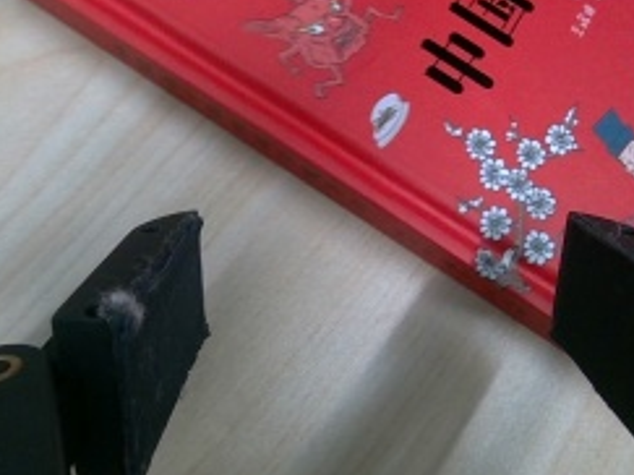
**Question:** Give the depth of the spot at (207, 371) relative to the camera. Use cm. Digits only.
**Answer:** 11.0

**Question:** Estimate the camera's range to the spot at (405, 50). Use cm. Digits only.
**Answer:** 12.3

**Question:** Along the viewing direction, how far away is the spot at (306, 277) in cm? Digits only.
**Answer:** 11.7

